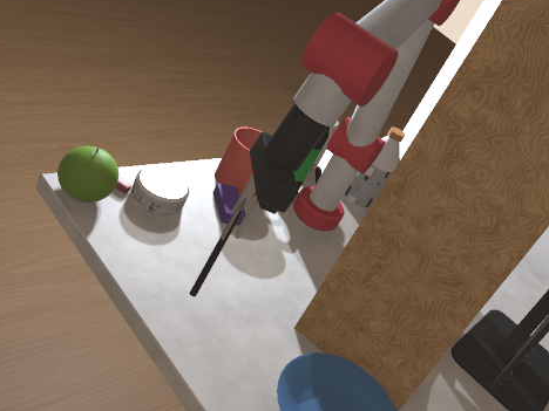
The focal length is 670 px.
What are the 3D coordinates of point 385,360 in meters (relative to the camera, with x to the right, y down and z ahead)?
(0.153, 0.213, 0.923)

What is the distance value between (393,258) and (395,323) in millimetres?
95

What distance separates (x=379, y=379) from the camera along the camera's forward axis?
93.8 centimetres

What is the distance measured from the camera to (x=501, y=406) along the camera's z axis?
1041 mm

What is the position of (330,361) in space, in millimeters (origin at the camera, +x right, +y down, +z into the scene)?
(78, 216, 934)

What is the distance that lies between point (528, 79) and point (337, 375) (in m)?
0.473

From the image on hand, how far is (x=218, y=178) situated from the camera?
1195 mm

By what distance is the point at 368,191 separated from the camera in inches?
50.93

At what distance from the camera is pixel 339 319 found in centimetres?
94.1

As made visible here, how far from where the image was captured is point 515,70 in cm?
71.7

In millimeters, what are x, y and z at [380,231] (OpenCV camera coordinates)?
(138, 34, 865)

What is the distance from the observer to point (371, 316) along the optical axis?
91.3 centimetres

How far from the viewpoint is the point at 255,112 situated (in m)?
2.937

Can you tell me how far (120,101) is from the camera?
254.3 cm
